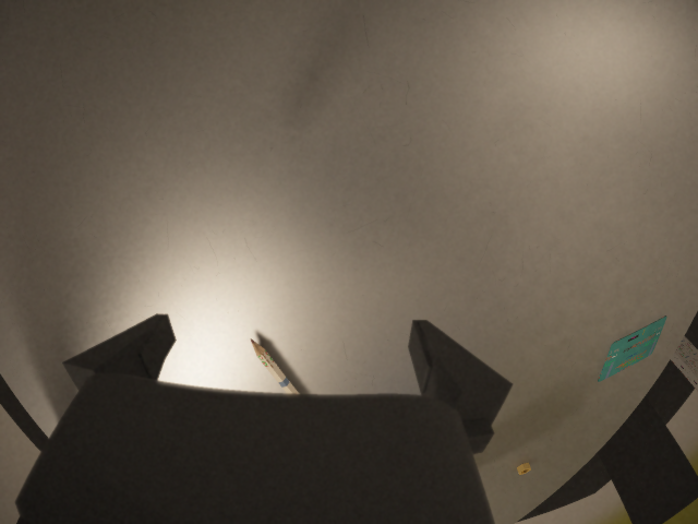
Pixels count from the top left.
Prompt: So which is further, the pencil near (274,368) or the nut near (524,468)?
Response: The nut

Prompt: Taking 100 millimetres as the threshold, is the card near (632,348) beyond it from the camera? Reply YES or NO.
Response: YES

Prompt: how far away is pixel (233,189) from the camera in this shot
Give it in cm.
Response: Approx. 14.3 centimetres

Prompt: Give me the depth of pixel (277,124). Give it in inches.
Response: Approx. 5.1 inches

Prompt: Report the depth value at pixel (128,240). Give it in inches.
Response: Approx. 6.0 inches

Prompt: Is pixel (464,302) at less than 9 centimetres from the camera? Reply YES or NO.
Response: NO

